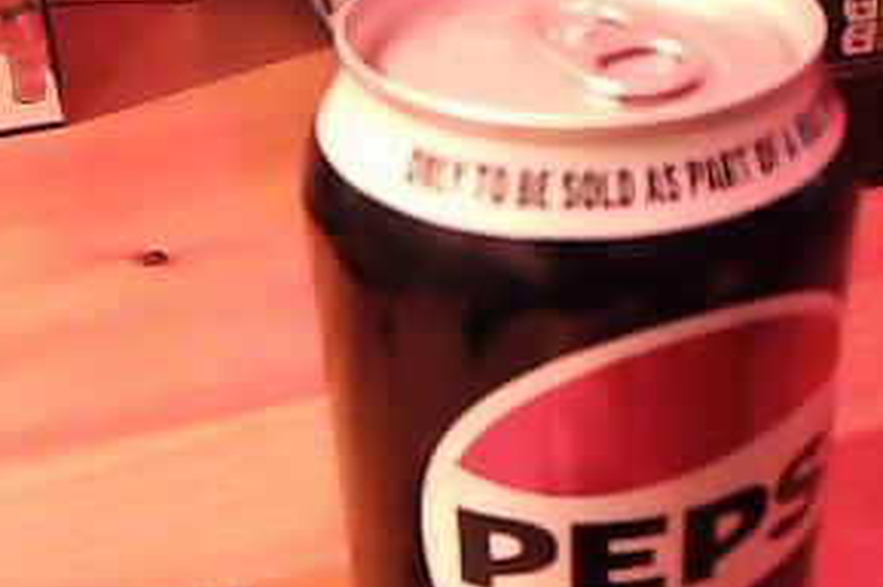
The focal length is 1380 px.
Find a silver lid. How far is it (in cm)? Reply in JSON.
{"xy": [575, 32], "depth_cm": 15.2}
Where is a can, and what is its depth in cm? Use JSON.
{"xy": [582, 188], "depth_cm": 13.4}
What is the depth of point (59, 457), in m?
0.270
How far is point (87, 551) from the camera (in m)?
0.248
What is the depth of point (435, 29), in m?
0.152
